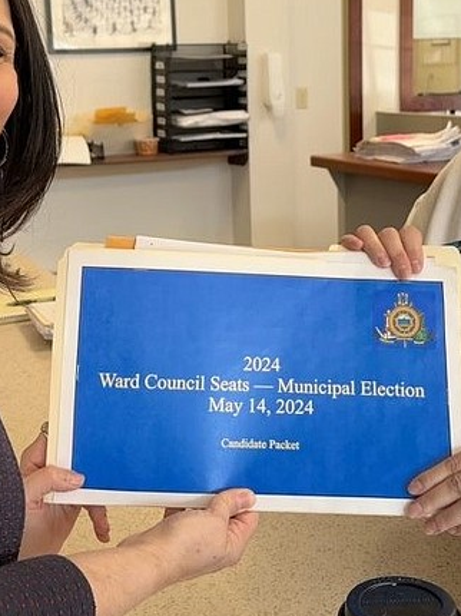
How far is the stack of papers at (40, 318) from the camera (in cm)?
191.3
